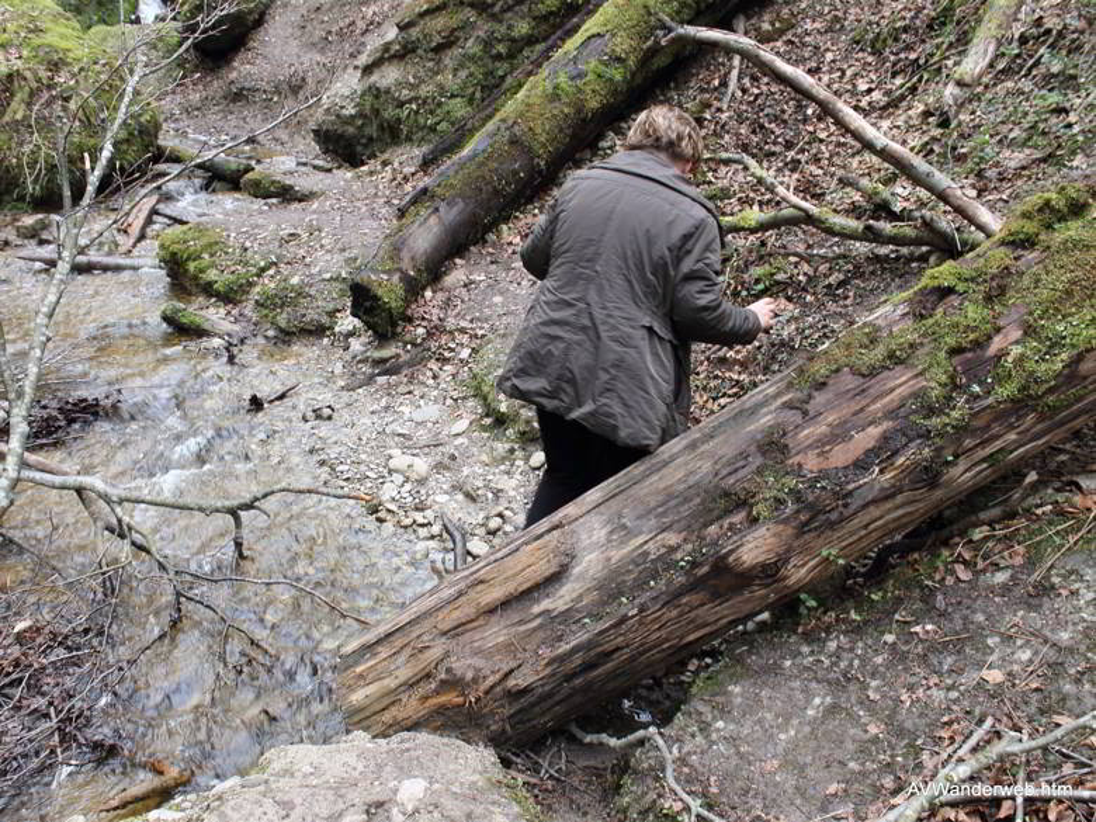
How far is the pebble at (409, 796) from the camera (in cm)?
253.3
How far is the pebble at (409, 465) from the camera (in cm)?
571.1
